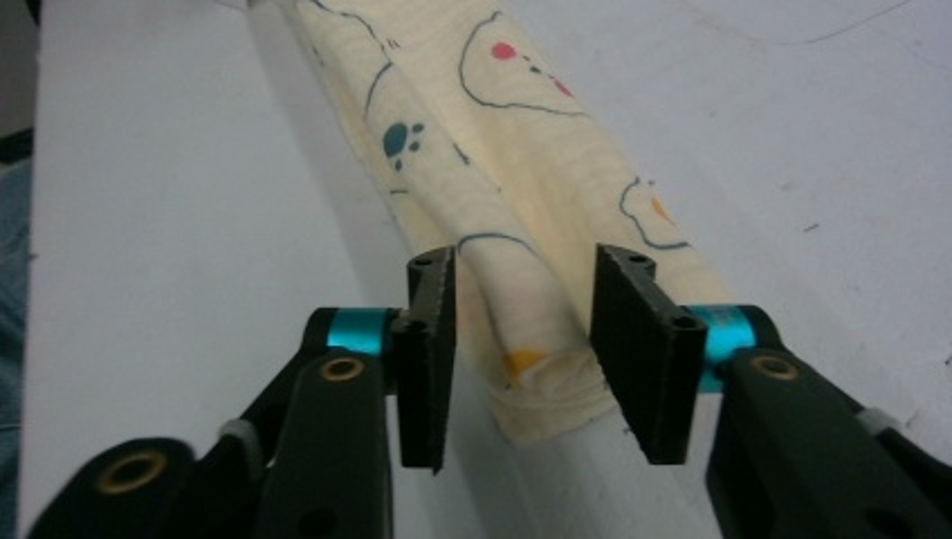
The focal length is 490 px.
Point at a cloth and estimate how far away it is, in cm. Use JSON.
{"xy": [445, 86], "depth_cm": 17.3}
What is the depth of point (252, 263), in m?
0.155
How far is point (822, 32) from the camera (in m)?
0.169
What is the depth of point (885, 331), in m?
0.115
